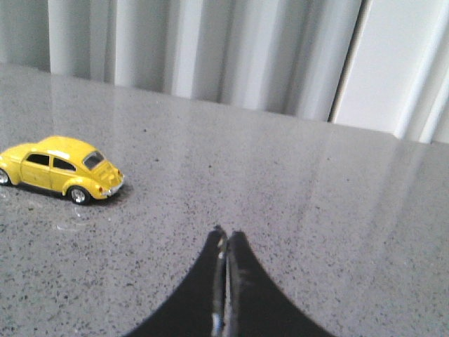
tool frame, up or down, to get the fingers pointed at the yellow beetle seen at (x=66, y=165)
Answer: down
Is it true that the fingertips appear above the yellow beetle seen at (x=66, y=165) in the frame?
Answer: no
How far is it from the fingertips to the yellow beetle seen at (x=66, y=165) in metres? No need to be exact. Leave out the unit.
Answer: 0.21
